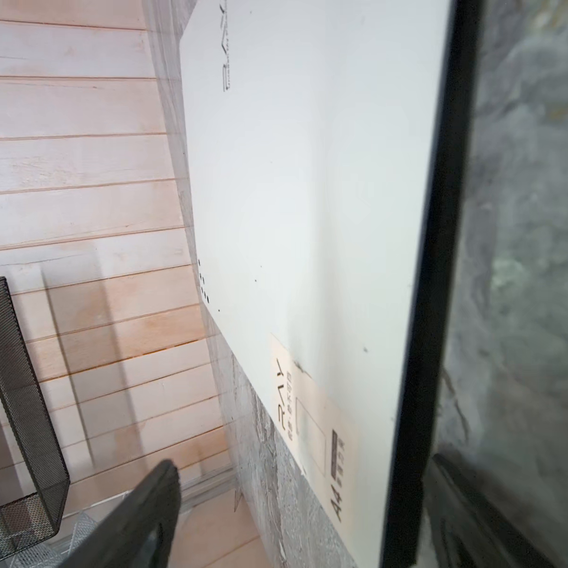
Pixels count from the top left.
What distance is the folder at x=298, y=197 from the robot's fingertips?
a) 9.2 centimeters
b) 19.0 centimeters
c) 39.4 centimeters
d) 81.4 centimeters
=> a
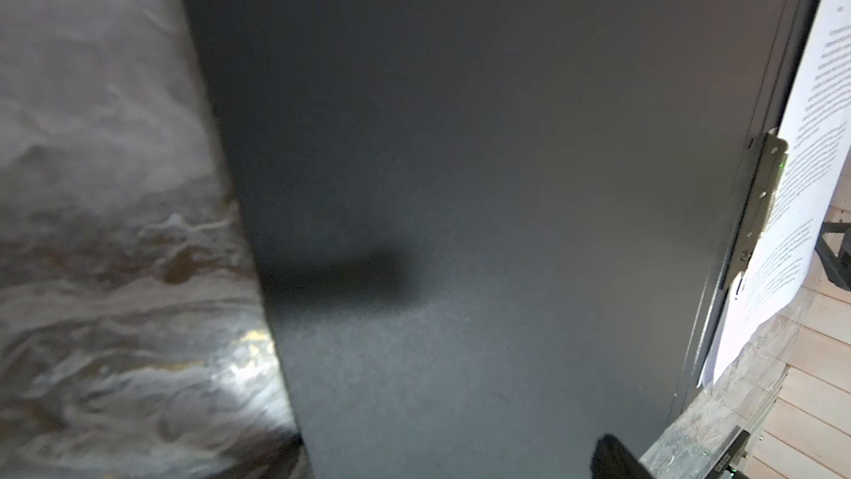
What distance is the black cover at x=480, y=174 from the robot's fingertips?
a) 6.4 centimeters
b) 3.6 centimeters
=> a
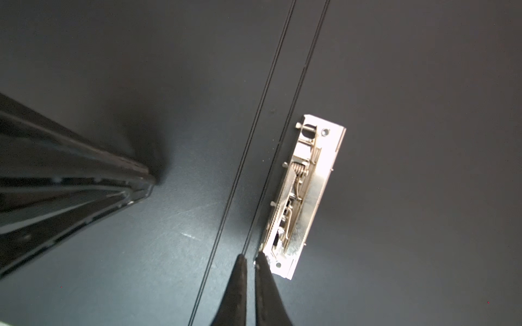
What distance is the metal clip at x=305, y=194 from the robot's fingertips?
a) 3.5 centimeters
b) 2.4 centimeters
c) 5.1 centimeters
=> c
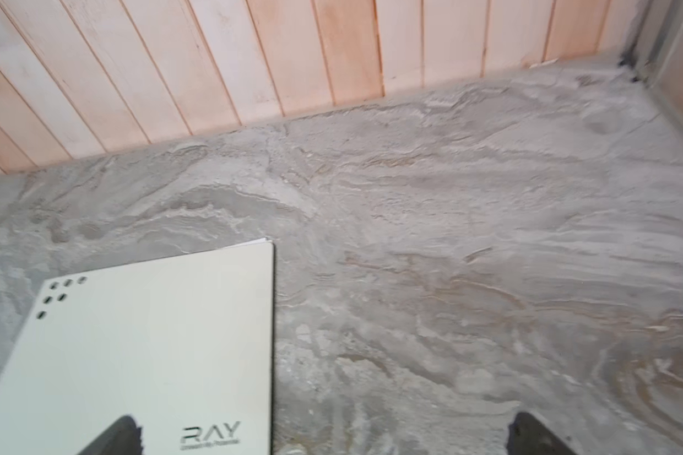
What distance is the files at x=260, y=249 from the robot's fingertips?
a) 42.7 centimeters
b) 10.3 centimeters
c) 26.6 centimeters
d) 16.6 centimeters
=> c
